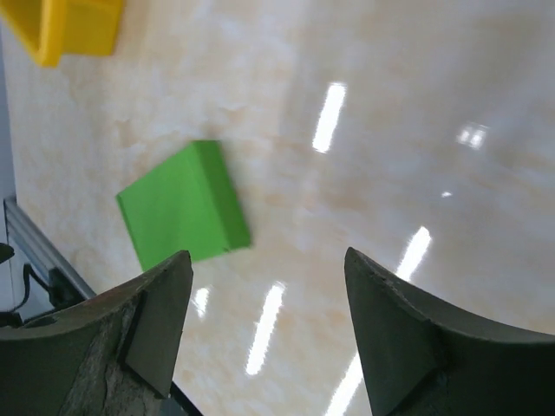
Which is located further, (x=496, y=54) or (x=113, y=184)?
(x=113, y=184)

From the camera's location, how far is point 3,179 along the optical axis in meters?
0.60

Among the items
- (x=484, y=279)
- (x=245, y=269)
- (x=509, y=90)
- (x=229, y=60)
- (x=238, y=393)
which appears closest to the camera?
(x=509, y=90)

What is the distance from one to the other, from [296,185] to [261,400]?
19.3 cm

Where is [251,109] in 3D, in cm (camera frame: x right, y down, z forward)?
(-1.8, -6.8, 23.0)

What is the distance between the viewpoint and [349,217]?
202mm

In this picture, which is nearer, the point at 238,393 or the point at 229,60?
the point at 229,60

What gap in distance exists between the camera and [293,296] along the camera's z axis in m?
0.24

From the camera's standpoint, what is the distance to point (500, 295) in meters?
0.16

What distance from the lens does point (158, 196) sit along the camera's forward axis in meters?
0.27

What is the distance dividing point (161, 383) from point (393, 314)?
75 mm

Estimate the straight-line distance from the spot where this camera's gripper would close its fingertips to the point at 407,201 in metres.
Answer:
0.08

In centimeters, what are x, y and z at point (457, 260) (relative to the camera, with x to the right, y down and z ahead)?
(9.1, 2.5, 17.0)

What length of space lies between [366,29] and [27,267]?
0.68 metres

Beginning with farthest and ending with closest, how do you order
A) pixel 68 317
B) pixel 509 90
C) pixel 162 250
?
1. pixel 162 250
2. pixel 509 90
3. pixel 68 317

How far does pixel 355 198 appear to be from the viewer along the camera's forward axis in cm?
19.7

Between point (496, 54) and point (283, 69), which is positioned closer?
point (496, 54)

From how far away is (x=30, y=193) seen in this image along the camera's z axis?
0.53m

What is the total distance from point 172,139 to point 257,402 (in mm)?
238

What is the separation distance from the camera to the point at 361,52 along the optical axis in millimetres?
178

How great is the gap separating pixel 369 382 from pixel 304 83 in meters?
0.16

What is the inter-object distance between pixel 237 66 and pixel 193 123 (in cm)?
6.1

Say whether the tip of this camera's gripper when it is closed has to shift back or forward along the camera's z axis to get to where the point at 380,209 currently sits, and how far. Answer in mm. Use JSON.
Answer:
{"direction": "forward", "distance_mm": 40}

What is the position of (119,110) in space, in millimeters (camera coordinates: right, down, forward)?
(-154, -98, 328)

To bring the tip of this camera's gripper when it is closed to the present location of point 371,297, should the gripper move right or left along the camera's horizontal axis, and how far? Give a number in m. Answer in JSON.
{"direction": "right", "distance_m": 0.034}

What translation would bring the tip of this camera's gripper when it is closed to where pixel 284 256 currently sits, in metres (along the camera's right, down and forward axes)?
(0.008, 0.012, 0.090)

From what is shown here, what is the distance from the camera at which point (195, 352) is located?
13.18 inches
